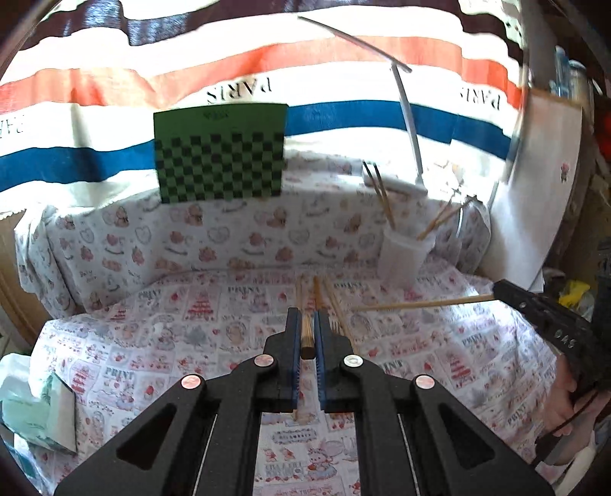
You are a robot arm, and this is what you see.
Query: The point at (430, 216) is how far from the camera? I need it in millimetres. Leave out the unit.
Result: 428
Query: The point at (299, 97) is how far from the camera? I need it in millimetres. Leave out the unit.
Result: 364
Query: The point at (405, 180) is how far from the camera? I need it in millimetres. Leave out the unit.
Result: 393
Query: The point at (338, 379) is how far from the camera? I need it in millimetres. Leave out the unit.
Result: 70
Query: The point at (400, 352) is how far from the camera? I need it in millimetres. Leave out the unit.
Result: 282
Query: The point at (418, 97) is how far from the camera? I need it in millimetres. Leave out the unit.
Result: 315
